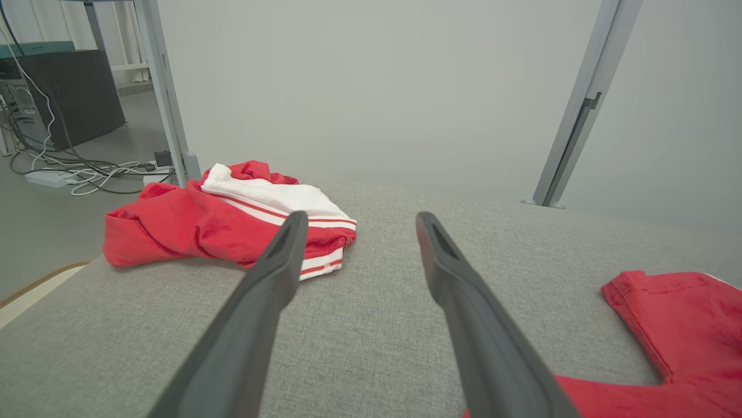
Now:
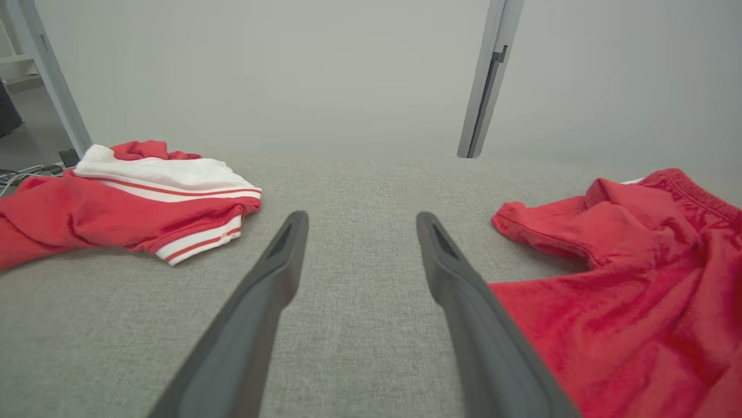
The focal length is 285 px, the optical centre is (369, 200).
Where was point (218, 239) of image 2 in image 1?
[321, 268]
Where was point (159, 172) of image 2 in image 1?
[271, 196]
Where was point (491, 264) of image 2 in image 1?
[602, 338]
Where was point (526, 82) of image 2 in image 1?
[617, 131]
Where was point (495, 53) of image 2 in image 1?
[586, 99]
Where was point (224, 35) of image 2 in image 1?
[319, 66]
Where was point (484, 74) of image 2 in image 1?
[571, 120]
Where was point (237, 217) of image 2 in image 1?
[340, 249]
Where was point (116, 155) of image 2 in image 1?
[232, 174]
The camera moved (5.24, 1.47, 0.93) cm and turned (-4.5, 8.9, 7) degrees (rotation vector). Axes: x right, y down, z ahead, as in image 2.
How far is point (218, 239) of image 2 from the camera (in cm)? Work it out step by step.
In image 1: (321, 268)
Lens distortion: small
With the camera's turn undone = (321, 268) rotated by (4.5, -8.9, -7) degrees = (283, 255)
Shift in x = 283 - 218 = 65 px
Pixels from centre = 283 - 369 = -86 px
Depth = (focal length · move right - pixels from centre · move ahead) / shift = (285 · 5.24 - (-86) · 0.93) / 65 = (1493.4 - (-79.98)) / 65 = 1573.38 / 65 = 24.2 cm
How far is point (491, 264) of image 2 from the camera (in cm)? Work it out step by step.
In image 1: (602, 338)
Lens distortion: too large to triangulate
Estimated depth ≈ 23.0 cm
